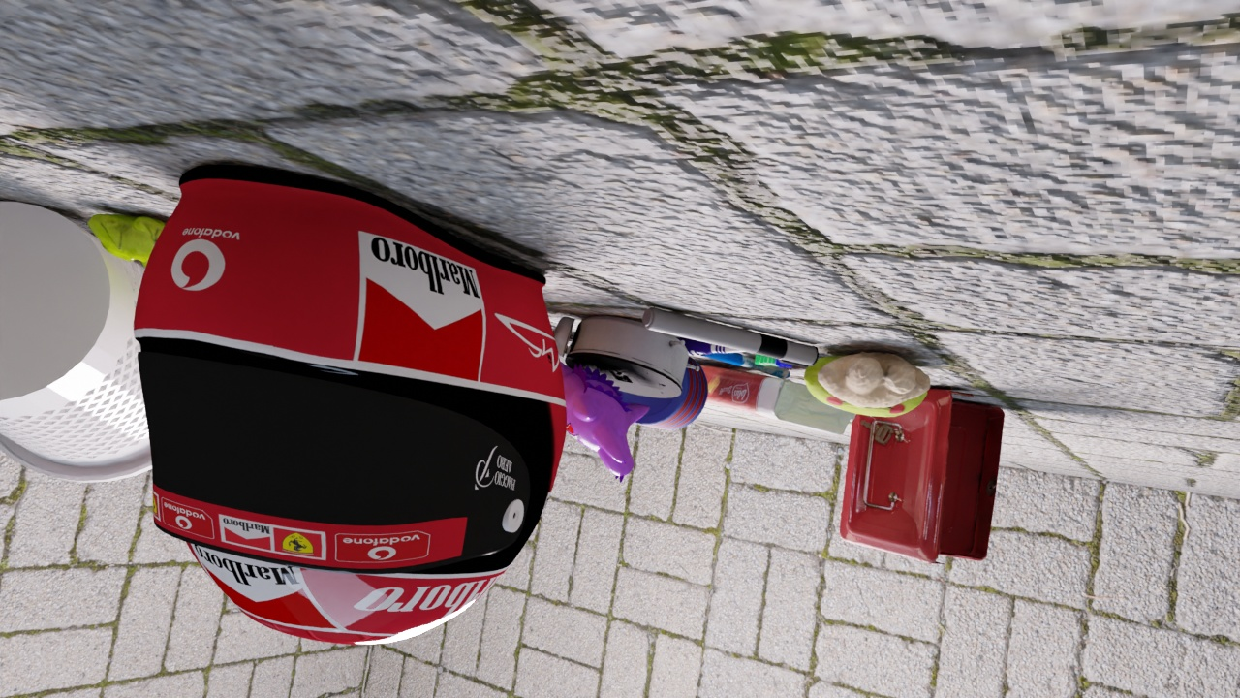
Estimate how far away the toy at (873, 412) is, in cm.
64.8
